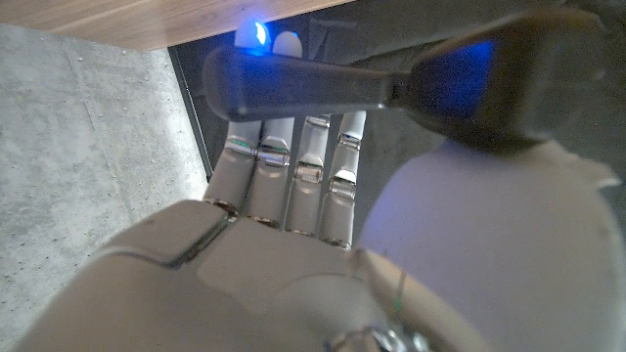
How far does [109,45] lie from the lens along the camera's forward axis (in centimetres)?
44.8

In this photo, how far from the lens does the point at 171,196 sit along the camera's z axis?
0.581 meters

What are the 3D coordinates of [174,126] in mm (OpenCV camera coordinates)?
(-379, -140, 578)

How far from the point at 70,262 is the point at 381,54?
670 mm

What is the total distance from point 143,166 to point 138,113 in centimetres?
11.2

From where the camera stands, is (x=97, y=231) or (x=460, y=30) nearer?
(x=460, y=30)

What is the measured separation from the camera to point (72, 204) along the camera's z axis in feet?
1.325

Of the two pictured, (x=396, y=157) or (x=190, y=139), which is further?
(x=190, y=139)

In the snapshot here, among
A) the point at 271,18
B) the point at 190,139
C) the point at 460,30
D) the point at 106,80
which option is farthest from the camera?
the point at 190,139

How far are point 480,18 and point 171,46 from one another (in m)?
0.608

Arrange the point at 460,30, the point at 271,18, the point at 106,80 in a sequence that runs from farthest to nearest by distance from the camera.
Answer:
the point at 106,80
the point at 271,18
the point at 460,30

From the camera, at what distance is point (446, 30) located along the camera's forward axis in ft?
1.181

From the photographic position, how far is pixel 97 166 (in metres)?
0.437

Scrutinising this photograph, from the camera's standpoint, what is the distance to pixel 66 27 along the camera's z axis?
1.176 feet

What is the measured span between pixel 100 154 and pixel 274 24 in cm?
42.7

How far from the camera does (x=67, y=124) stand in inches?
15.59

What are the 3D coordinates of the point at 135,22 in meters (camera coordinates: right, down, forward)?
(-0.304, -0.250, 0.364)

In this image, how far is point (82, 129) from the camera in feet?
1.364

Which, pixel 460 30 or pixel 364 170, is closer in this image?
pixel 460 30

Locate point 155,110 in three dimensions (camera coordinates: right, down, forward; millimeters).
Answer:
(-396, -167, 532)

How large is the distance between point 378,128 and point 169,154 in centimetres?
52.8

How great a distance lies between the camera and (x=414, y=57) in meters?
0.384

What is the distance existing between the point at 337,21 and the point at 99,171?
0.543 metres
